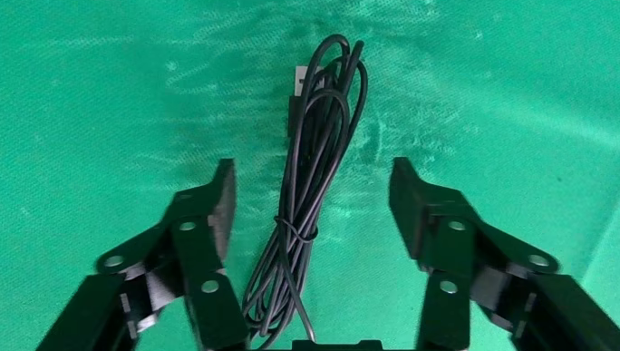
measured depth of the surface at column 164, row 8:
16 centimetres.
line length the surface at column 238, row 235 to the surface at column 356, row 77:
9 centimetres.
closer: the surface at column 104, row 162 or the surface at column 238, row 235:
The surface at column 104, row 162.
